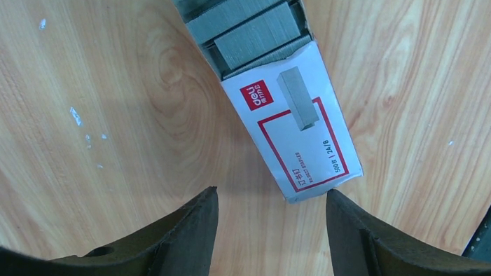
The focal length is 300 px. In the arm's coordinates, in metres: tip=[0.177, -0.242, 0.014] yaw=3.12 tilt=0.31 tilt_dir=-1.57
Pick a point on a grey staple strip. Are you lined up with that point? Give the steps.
Grey staple strip: pixel (290, 80)
Where the gripper would land: (271, 183)
Offset right in the picture: about 0.007 m
Offset up in the picture: about 0.059 m
Picture right, in the arm's axes = (cos(yaw), sin(yaw)) = (cos(3.12), sin(3.12)) = (-1.000, 0.022)
Picture up, in the arm's axes = (-sin(yaw), cos(yaw)) = (-0.022, -1.000)
Move = offset right * picture right + offset up * picture up = 0.007 * (-1.000, 0.022) + 0.059 * (-0.022, -1.000) = (-0.008, -0.059) m
Target = tip + move = (0.177, -0.242) + (-0.008, -0.059) = (0.169, -0.301) m
Distance to move = sqrt((-0.008)^2 + (-0.059)^2) = 0.060 m
Lined up (within 0.02 m)? 0.060 >= 0.02, so no
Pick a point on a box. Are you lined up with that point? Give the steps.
Box: pixel (247, 24)
Where the gripper would land: (271, 183)
Offset right in the picture: about -0.009 m
Offset up in the picture: about 0.078 m
Picture right, in the arm's axes = (cos(yaw), sin(yaw)) = (cos(3.12), sin(3.12)) = (-1.000, 0.022)
Picture up, in the arm's axes = (-sin(yaw), cos(yaw)) = (-0.022, -1.000)
Move = offset right * picture right + offset up * picture up = -0.009 * (-1.000, 0.022) + 0.078 * (-0.022, -1.000) = (0.007, -0.078) m
Target = tip + move = (0.177, -0.242) + (0.007, -0.078) = (0.184, -0.320) m
Distance to move = sqrt(0.007^2 + (-0.078)^2) = 0.078 m
Lined up (within 0.02 m)? 0.078 >= 0.02, so no
